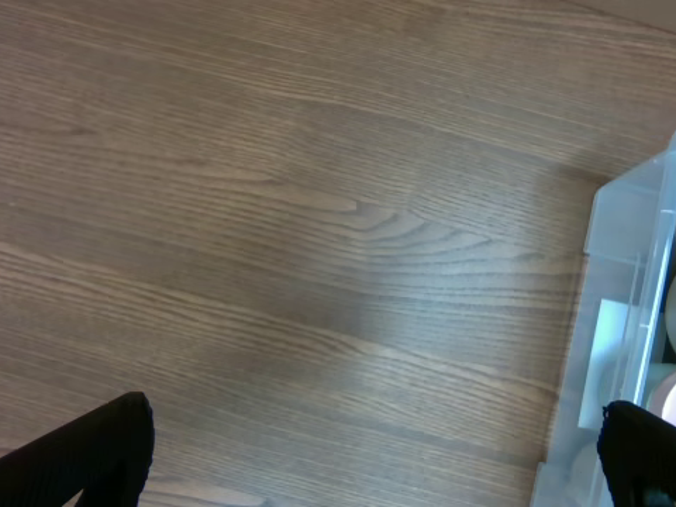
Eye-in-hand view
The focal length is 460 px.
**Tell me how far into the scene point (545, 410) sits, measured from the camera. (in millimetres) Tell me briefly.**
Somewhere near 418 millimetres.

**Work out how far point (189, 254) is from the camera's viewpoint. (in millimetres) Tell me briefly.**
I'd estimate 438 millimetres.

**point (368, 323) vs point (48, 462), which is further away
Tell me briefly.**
I think point (368, 323).

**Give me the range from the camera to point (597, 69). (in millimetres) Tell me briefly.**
The depth is 435 millimetres.

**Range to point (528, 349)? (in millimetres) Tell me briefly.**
Depth: 422 millimetres.

